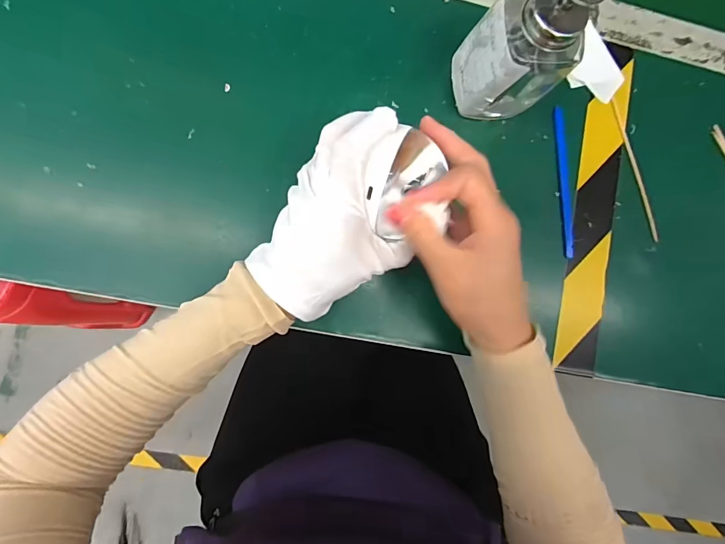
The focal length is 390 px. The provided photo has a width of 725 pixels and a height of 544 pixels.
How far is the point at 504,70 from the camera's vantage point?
0.261 meters

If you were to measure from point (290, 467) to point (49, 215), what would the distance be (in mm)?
307

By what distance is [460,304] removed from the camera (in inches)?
9.50

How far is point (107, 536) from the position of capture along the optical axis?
881 mm

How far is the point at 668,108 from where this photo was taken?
39.9cm

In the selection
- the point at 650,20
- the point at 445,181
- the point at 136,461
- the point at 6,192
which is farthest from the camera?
the point at 136,461

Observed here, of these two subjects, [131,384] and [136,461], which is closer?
[131,384]

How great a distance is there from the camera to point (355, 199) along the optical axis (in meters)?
0.234

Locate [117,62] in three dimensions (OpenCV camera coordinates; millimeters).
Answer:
(-188, -160, 290)

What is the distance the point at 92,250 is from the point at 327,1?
0.890ft

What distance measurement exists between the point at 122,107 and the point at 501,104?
0.989 ft

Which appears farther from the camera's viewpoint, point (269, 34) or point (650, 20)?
point (650, 20)

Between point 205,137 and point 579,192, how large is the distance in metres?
0.320

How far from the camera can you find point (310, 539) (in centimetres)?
31.5

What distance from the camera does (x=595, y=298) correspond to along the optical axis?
34.5cm

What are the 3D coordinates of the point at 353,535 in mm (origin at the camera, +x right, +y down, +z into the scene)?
(-8, 206, 315)

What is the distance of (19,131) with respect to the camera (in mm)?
279

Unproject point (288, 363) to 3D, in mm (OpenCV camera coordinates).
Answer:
(-100, 121, 525)

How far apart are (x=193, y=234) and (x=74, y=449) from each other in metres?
0.156

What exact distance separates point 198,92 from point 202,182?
0.071 m

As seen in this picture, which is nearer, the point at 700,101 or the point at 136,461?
the point at 700,101

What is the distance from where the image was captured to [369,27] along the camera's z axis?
32.3 cm

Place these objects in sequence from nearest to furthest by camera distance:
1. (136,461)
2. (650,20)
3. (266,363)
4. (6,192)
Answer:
(6,192)
(650,20)
(266,363)
(136,461)
